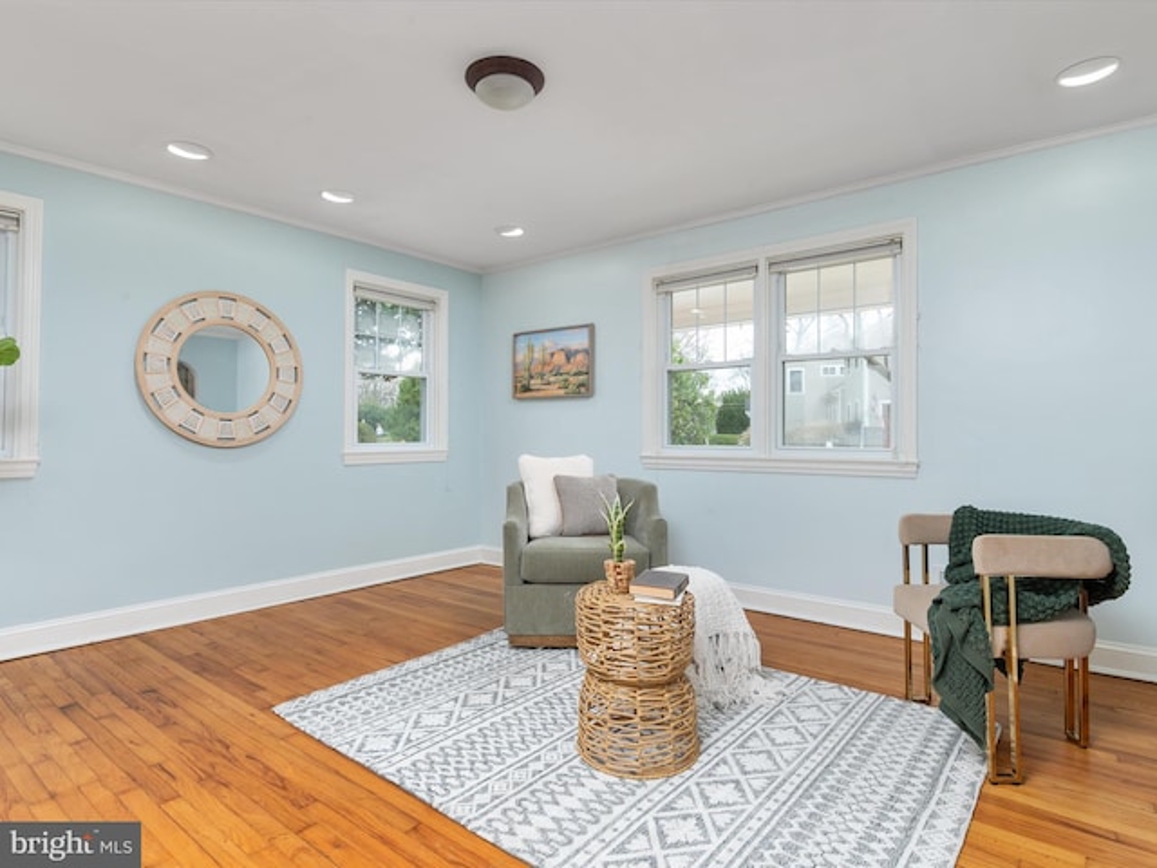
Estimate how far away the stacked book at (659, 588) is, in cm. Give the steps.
Edge pixels: (630, 583), (688, 587)
Real size ≈ 19.4 cm
Size in pixels = sqrt((688 - 630)^2 + (587 - 583)^2) = 58 px
Focal length ≈ 630 px
Distance = focal length * real size / size in pixels = 630 * 19.4 / 58 = 210.7 cm
